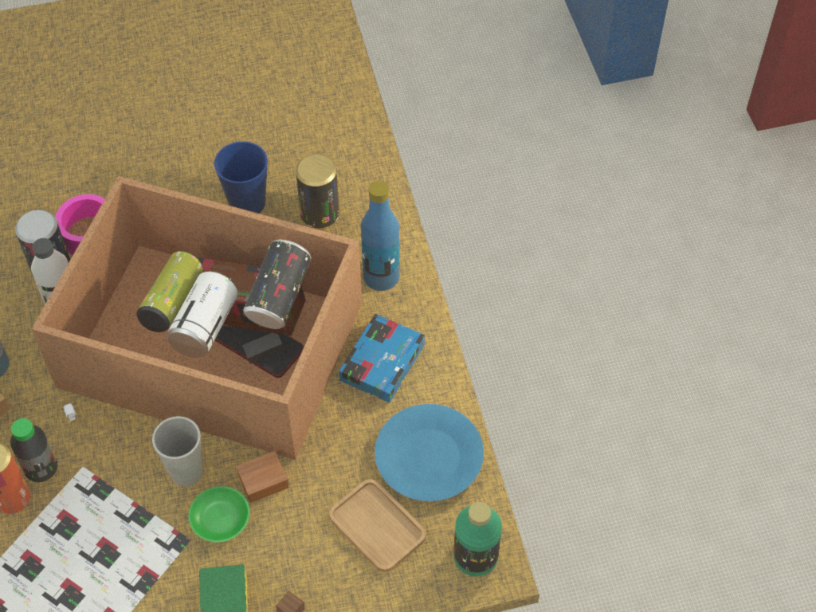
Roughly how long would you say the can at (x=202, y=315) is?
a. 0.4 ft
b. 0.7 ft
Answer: a. 0.4 ft
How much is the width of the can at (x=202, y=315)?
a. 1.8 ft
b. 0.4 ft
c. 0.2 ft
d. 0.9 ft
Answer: c. 0.2 ft
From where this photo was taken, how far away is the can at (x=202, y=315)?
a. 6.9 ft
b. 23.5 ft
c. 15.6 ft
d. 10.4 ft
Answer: a. 6.9 ft
